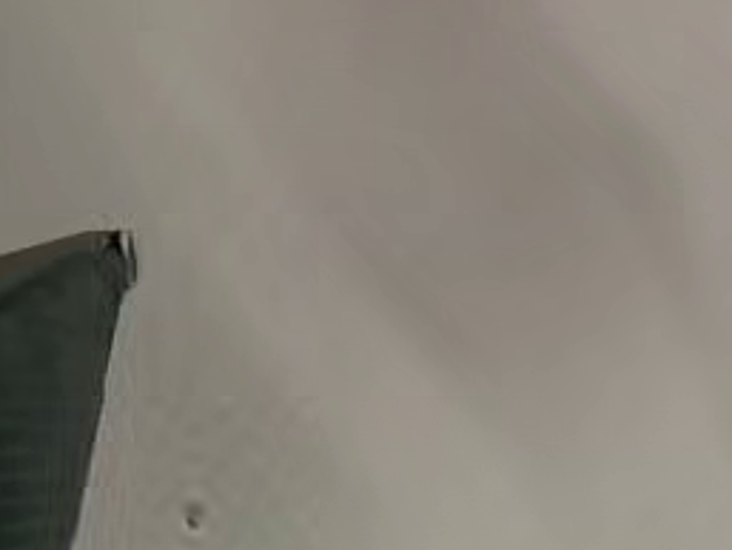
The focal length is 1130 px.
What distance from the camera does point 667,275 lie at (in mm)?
147

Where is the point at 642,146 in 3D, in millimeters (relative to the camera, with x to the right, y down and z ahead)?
(38, -18, 152)

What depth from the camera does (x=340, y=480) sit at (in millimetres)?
143

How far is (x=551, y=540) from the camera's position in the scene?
142mm

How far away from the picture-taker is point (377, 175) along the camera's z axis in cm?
15.3

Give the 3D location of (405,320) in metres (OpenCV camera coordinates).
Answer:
(0.005, 0.006, 0.148)

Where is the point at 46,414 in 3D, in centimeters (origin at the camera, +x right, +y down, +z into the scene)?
(-2.3, 1.0, 8.7)

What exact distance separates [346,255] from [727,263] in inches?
1.99

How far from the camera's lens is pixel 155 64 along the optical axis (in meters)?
0.15

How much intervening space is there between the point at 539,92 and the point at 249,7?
0.04 meters

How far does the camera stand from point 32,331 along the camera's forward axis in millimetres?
84

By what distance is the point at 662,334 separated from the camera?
145 millimetres

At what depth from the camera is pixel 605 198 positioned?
5.93 inches

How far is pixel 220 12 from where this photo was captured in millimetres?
156
